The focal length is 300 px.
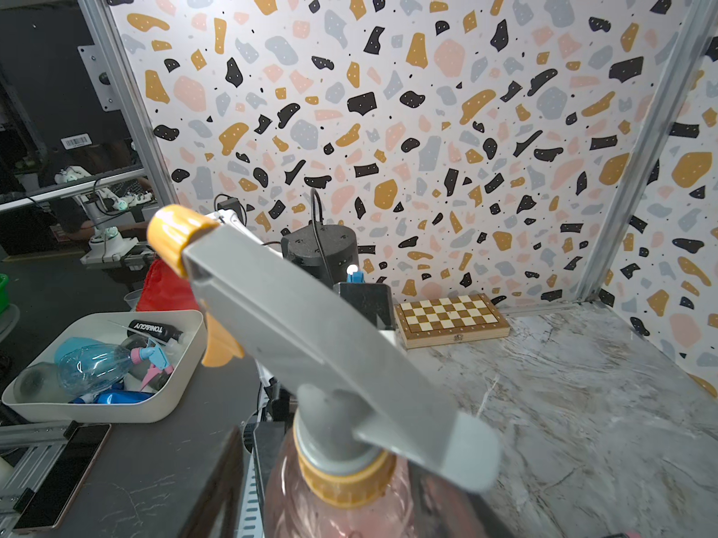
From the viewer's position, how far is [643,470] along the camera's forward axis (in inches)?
20.62

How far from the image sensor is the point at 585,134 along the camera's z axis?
0.688 m

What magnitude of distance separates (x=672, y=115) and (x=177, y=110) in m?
0.963

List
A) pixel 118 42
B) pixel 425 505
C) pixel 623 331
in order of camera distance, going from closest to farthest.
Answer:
pixel 425 505
pixel 118 42
pixel 623 331

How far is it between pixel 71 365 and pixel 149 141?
43.9 centimetres

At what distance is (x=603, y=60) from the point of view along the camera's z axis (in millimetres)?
622

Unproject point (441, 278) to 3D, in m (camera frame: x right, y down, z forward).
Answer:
(0.213, 0.023, 0.833)

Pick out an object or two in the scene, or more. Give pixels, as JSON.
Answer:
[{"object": "grey nozzle", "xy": [320, 335]}]

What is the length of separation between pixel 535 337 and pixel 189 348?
2.597 ft

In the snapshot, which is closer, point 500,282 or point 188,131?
point 188,131

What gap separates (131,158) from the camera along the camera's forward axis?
66.6 centimetres

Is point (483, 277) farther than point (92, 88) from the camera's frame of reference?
Yes

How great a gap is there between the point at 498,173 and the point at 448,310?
1.041 ft

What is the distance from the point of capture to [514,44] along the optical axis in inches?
23.36

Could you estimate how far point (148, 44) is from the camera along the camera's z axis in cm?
49.5

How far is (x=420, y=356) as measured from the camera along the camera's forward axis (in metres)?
0.710

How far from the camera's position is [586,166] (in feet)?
2.370

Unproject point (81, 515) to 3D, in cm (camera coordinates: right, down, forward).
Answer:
(-45.4, 37.7, 44.5)
